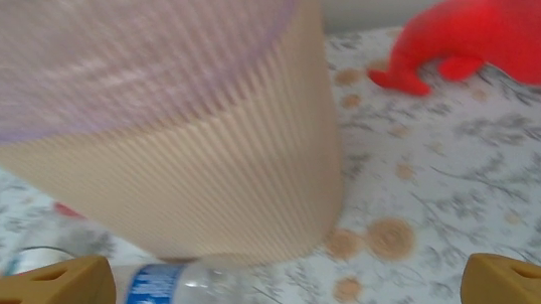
how far do the fingers have to go forward to get to the bin at column 164, row 111
[A] 13.7 centimeters
[B] 8.2 centimeters
[B] 8.2 centimeters
Follow the gripper's pointing line: does it get within 3 centimeters of the bin at column 164, row 111?
[A] No
[B] Yes
[A] No
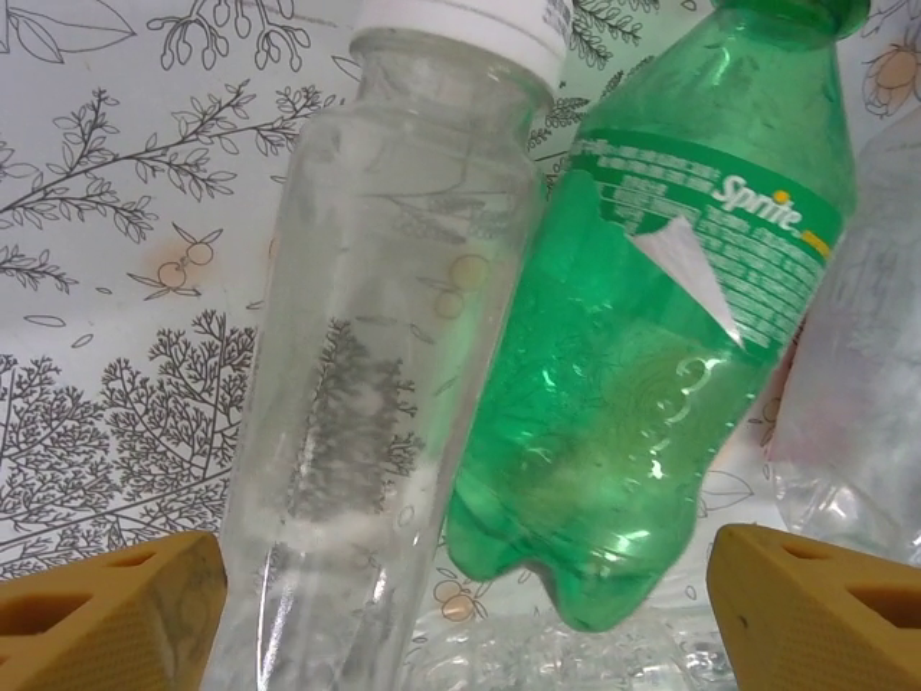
how far do the fingers have to go forward to get to the green Sprite bottle at column 648, row 360
[A] 1.5 centimeters
[B] 2.6 centimeters
[B] 2.6 centimeters
